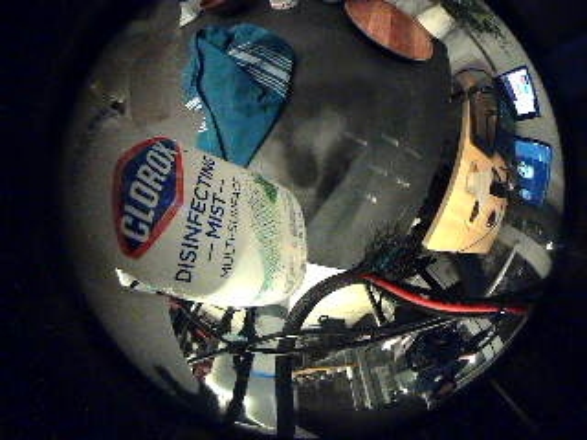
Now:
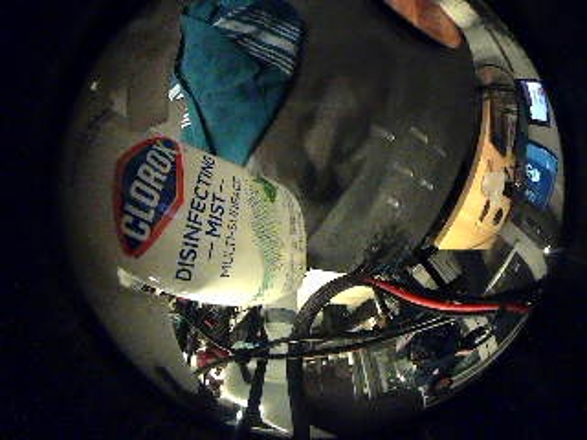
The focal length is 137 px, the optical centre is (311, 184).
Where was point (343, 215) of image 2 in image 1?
[337, 216]
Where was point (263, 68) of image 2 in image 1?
[264, 92]
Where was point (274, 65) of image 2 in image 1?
[272, 89]
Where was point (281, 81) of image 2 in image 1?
[277, 102]
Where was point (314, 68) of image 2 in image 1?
[305, 91]
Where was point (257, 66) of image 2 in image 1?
[260, 90]
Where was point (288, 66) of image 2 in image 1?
[283, 91]
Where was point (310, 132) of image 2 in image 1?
[302, 142]
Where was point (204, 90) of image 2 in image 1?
[219, 105]
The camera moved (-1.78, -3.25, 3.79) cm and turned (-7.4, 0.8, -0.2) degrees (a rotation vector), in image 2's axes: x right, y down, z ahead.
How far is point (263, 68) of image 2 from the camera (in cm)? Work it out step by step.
In image 1: (264, 92)
Lens distortion: too large to triangulate
Estimated depth ≈ 14.4 cm
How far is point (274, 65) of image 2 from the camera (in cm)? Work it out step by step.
In image 1: (272, 89)
Lens distortion: too large to triangulate
Estimated depth ≈ 14.7 cm
